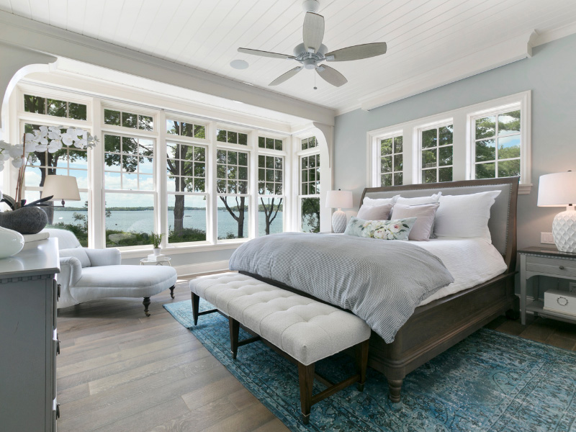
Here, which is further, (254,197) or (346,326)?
(254,197)

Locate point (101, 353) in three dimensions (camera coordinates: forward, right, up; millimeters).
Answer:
(2250, -1413, -1047)

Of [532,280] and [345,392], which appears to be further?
[532,280]

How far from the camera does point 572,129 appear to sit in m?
2.91

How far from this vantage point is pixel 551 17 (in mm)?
2795

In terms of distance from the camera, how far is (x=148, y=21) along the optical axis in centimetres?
284

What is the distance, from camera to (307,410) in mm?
1513

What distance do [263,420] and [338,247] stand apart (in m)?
1.17

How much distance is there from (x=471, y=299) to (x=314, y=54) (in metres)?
2.48

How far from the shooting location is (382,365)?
5.75 feet

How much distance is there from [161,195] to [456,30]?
4.36 meters

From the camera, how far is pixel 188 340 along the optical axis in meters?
2.49

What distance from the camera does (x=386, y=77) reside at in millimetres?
4090

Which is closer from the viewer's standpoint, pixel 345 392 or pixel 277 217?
pixel 345 392

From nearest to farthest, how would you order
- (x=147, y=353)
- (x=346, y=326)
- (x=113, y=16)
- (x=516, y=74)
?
1. (x=346, y=326)
2. (x=147, y=353)
3. (x=113, y=16)
4. (x=516, y=74)

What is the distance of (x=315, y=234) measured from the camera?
3143 mm

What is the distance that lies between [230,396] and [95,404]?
2.45 ft

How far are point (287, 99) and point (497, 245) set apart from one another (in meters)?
3.52

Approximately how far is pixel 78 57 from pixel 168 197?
7.37 ft

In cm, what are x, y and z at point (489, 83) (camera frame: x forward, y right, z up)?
(350, 237, 156)

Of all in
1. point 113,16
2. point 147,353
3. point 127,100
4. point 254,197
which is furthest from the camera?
point 254,197

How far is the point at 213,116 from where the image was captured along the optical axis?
16.6 ft

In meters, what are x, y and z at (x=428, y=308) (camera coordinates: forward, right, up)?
(1.90, 0.90, -0.59)
